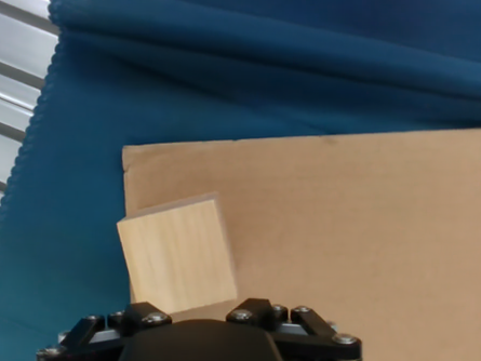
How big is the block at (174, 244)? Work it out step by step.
Real size ≈ 6.2 cm
Opposite edges: (165, 205), (189, 308)
Size in the image = sqrt((189 - 165)^2 + (308 - 205)^2) = 106 px
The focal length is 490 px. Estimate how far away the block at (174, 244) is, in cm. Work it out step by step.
Depth = focal length * real size / size in the image = 490 * 6.2 / 106 = 28.7 cm
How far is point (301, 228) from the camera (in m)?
0.34
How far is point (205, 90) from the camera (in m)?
0.34
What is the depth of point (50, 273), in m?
0.35
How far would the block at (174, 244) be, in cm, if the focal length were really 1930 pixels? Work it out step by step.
Depth = focal length * real size / size in the image = 1930 * 6.2 / 106 = 112.9 cm
